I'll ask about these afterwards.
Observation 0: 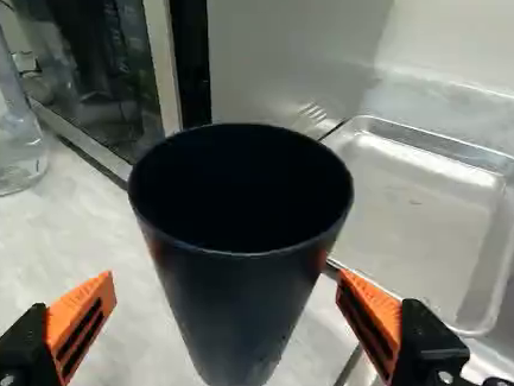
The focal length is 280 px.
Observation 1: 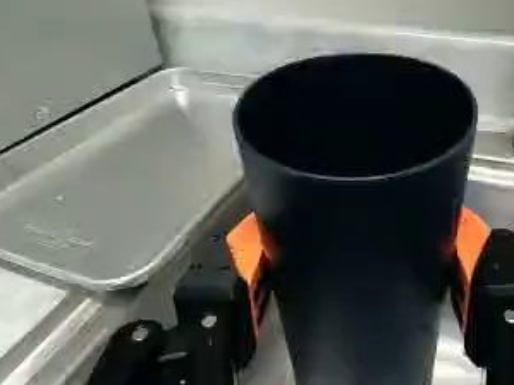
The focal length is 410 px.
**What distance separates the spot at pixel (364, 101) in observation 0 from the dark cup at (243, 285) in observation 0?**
19.9 inches.

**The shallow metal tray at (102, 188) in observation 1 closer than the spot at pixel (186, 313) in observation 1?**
No.

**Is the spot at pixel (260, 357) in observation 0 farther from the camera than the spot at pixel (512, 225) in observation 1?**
No.

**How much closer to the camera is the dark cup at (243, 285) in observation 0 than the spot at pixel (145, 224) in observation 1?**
11.1 inches.

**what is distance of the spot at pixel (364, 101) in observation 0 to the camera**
20.6 inches.

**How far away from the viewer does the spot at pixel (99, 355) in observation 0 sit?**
7.9 inches.

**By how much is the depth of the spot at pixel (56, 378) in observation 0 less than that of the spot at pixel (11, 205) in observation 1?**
12.7 inches.

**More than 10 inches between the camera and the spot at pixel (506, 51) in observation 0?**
Yes.

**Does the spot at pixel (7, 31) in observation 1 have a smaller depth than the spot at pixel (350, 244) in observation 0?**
No.

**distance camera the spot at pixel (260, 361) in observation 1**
17.9 inches.

